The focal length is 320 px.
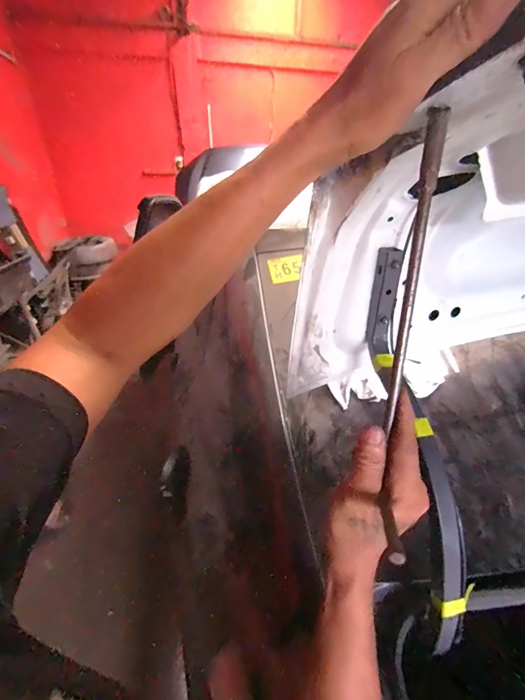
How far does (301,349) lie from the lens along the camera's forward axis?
0.45 m

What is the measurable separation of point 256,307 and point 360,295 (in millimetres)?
315

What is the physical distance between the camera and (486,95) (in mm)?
214

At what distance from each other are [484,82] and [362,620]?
0.41m

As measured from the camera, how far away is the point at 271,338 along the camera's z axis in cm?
64.1

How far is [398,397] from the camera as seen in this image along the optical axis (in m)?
0.27

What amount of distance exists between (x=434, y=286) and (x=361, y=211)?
166 mm

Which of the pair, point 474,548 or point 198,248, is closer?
point 198,248

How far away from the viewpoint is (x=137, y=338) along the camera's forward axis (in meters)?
0.28

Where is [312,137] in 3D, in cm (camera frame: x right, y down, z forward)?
(3.6, -15.3, 23.3)

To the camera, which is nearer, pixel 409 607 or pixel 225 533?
pixel 409 607

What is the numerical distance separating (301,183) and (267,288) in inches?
18.89

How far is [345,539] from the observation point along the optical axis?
272 millimetres

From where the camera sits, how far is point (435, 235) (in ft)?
1.29

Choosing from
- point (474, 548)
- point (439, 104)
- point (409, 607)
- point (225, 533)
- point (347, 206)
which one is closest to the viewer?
point (439, 104)

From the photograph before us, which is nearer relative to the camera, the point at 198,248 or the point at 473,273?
the point at 198,248

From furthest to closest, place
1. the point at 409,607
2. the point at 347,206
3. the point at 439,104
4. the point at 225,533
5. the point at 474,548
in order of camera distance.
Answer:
1. the point at 225,533
2. the point at 474,548
3. the point at 409,607
4. the point at 347,206
5. the point at 439,104

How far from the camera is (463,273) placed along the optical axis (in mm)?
452

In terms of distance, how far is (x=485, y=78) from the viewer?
0.659 ft

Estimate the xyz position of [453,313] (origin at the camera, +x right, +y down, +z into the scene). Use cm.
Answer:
(28.0, -5.3, 47.6)

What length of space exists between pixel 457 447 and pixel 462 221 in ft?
1.08

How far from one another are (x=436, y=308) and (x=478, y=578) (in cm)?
34.7

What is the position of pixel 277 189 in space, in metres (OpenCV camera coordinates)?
(0.011, -0.125, 0.251)
